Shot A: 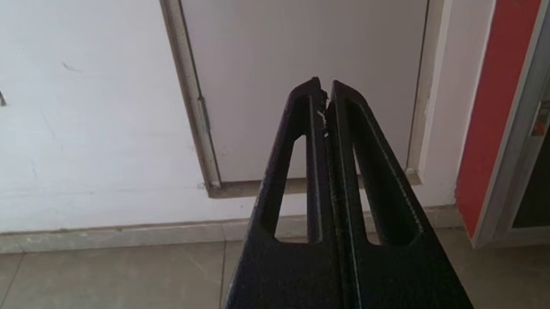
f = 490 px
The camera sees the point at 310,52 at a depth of 108 centimetres.
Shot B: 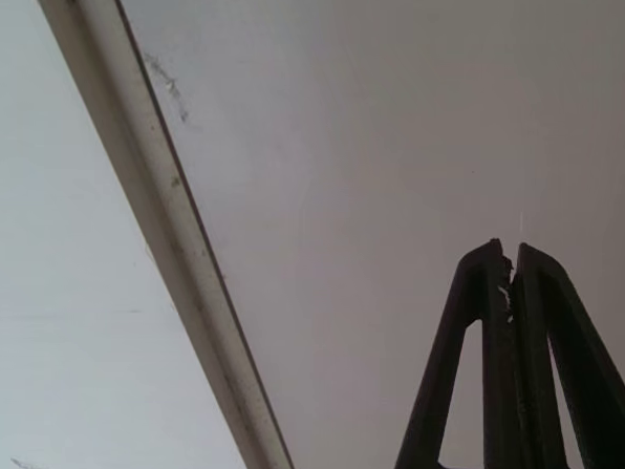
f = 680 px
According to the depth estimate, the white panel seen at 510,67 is 47 centimetres from the camera.
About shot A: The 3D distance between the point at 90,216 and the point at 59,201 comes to 10 centimetres.
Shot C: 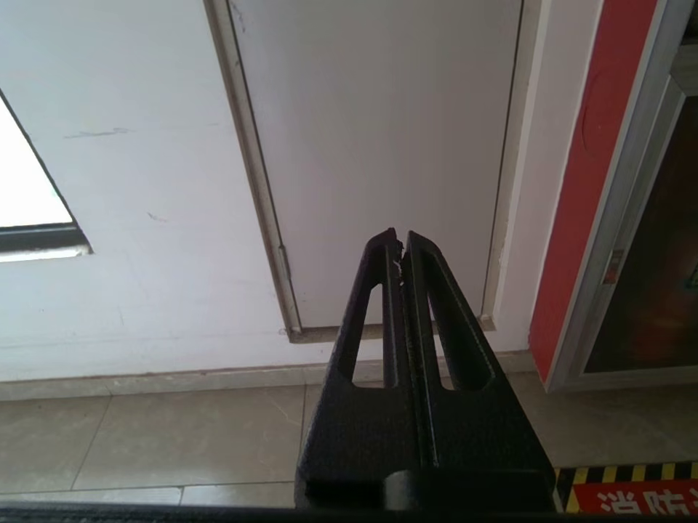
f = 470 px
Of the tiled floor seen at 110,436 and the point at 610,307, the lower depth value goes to the point at 610,307.
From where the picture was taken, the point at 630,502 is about 111 centimetres away.
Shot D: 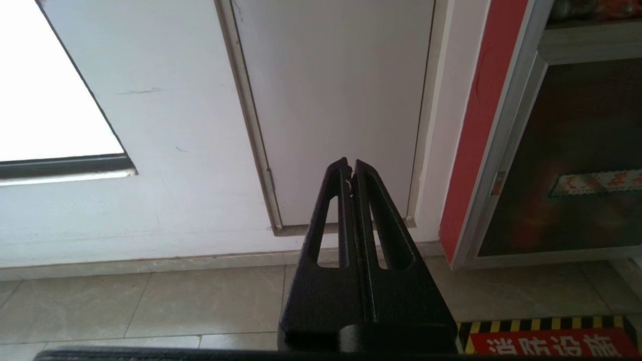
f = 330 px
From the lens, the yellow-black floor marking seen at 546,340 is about 113 centimetres away.
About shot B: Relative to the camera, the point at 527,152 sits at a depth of 51 centimetres.
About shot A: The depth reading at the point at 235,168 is 134 centimetres.
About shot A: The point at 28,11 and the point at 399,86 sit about 83 centimetres from each other.
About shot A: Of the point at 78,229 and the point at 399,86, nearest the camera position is the point at 399,86.
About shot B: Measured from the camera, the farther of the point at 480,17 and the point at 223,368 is the point at 223,368.
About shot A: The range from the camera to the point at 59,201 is 141 centimetres.
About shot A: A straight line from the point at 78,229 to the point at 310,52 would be 90 centimetres long.
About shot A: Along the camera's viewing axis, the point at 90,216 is 145 centimetres out.
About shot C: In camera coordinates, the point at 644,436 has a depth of 122 centimetres.
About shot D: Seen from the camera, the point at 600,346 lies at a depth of 111 centimetres.
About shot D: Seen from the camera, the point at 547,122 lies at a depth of 81 centimetres.
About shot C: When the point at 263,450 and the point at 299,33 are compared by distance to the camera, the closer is the point at 299,33.
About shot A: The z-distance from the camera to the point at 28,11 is 99 centimetres.
